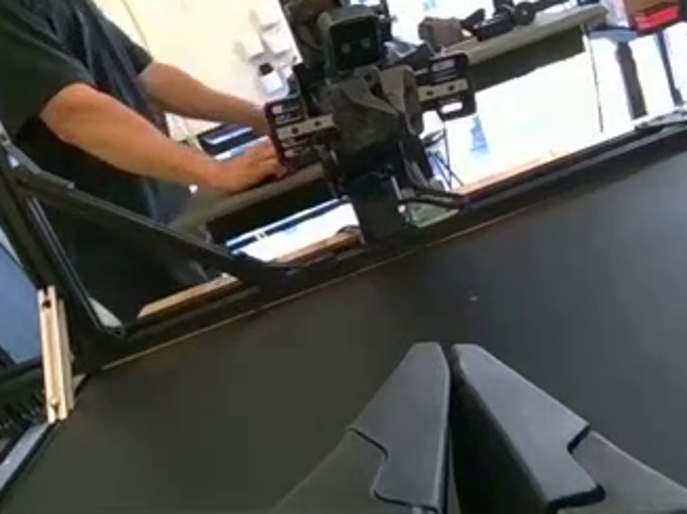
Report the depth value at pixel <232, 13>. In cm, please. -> Around 352.3 centimetres.
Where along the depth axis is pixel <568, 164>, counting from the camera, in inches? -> Looks like 31.9 inches.
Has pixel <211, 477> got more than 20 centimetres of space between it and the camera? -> yes
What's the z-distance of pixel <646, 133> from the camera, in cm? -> That's 79.8 centimetres.
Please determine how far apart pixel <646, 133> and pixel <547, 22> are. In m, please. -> My estimate is 0.406 metres.
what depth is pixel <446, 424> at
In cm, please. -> The camera is 7.5 centimetres from pixel <446, 424>.
